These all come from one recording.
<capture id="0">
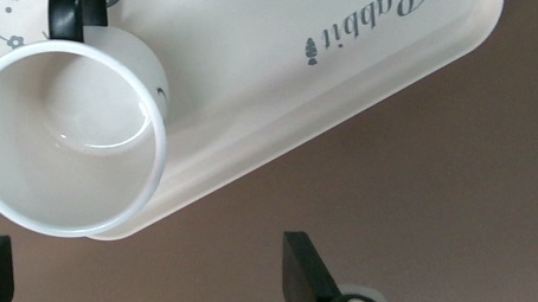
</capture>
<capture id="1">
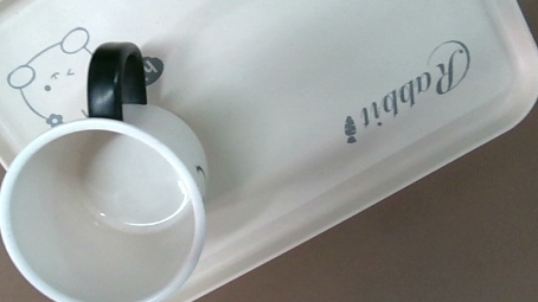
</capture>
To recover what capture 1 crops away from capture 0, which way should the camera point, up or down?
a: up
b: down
b
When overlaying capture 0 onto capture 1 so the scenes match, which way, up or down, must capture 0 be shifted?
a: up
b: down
b
